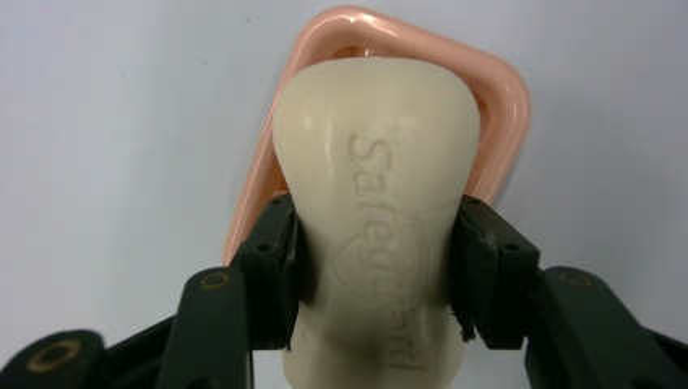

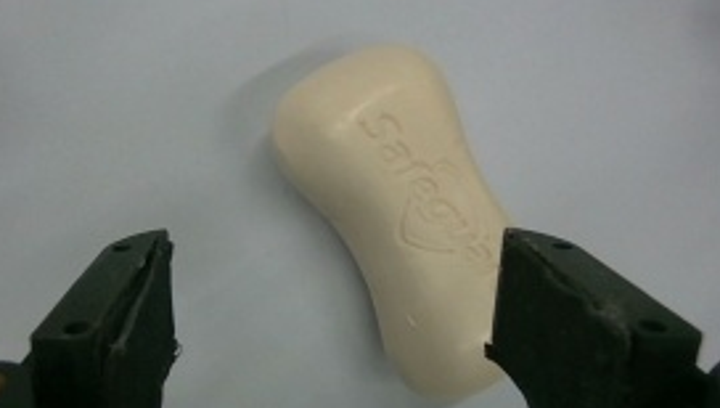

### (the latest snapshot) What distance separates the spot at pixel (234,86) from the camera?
It's about 0.16m away.

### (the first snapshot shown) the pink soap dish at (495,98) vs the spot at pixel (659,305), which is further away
The spot at pixel (659,305) is further.

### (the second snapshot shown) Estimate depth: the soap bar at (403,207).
Around 0.15m.

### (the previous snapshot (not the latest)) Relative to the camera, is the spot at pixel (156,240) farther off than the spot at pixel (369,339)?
Yes

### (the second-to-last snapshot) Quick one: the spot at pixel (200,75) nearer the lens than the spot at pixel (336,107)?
No

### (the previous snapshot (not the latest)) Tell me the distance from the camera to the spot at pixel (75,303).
0.21m.

